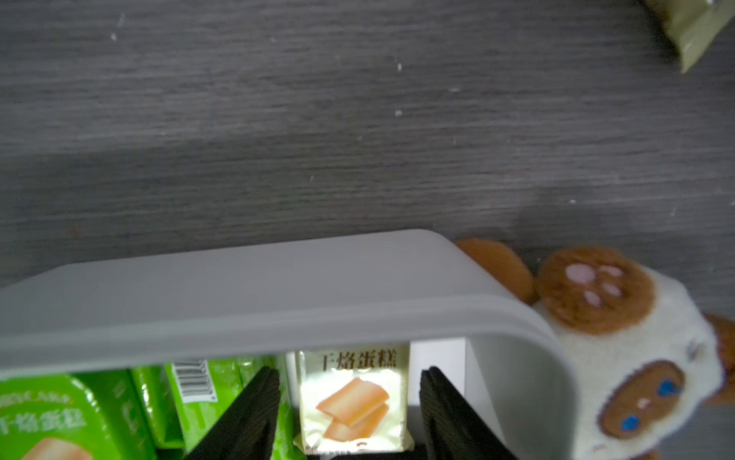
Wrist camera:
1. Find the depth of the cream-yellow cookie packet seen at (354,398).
10.4 centimetres
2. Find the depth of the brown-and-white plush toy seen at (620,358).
8.0 centimetres
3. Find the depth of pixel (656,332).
7.9 centimetres
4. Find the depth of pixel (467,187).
10.2 centimetres
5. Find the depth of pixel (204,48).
9.0 centimetres
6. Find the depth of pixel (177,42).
8.9 centimetres
